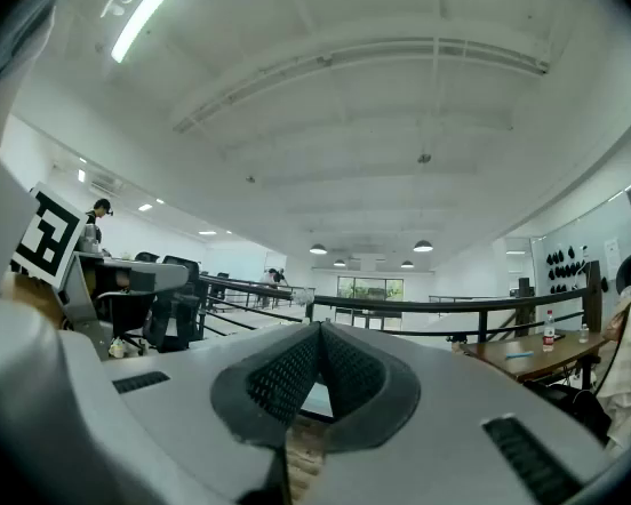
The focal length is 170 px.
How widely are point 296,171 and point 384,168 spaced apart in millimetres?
1958

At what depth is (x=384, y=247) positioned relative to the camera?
6.644 metres

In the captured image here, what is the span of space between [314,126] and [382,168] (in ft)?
5.373

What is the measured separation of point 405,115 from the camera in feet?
6.456

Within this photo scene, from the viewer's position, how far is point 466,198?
3.348 metres

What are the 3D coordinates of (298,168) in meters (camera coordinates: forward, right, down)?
(3.579, -0.383, -1.873)

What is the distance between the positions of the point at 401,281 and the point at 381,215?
3.215 m

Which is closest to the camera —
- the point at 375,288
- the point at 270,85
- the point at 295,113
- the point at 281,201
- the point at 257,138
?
the point at 270,85

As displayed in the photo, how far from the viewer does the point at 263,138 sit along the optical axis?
279.5 centimetres

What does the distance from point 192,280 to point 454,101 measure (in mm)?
3817

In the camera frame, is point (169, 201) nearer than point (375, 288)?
Yes

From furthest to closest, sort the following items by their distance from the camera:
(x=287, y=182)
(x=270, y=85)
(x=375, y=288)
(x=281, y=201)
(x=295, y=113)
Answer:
(x=375, y=288)
(x=281, y=201)
(x=287, y=182)
(x=295, y=113)
(x=270, y=85)

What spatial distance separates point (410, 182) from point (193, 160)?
4.719m

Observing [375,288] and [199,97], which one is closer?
[199,97]

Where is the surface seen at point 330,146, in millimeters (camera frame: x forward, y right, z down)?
(2865, 277, -1972)

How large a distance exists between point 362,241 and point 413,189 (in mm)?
3235

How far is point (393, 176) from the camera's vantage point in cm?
333.0

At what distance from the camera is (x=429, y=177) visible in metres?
3.107

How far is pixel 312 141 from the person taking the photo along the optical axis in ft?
9.165

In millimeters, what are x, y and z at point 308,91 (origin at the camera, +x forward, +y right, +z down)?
(1845, -129, -2245)

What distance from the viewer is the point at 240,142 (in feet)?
9.420

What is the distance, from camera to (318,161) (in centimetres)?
330.5

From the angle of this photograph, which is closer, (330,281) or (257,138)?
(257,138)
